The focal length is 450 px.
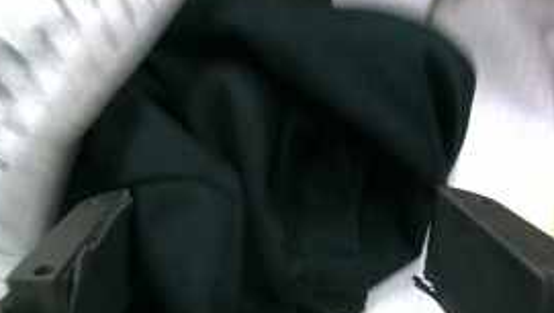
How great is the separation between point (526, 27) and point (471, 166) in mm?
107

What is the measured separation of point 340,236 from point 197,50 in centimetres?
6.9

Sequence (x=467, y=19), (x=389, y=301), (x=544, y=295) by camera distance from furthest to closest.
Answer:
(x=467, y=19) > (x=389, y=301) > (x=544, y=295)

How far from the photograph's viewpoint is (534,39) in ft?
0.855

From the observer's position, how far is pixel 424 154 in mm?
141

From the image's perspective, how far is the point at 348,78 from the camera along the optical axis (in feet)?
0.433

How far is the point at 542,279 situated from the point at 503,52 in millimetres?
209

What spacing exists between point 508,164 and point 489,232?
14.3 centimetres

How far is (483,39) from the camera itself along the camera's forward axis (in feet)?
0.797

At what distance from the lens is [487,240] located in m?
0.082

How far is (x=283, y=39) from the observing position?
126mm

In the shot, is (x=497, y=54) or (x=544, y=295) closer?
(x=544, y=295)

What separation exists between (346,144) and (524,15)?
7.06 inches

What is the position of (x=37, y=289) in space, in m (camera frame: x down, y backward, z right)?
(0.020, -0.064, -0.037)

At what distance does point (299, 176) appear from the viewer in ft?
0.459

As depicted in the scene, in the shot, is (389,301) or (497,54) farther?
(497,54)

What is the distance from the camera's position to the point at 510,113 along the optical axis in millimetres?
227

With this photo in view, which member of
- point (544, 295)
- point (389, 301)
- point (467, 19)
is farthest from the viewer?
point (467, 19)

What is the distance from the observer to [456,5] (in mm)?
239

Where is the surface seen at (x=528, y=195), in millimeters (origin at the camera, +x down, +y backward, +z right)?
(17, -202, 109)

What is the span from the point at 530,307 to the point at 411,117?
3.08 inches

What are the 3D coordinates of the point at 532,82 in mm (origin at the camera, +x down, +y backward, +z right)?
(-38, -245, 132)
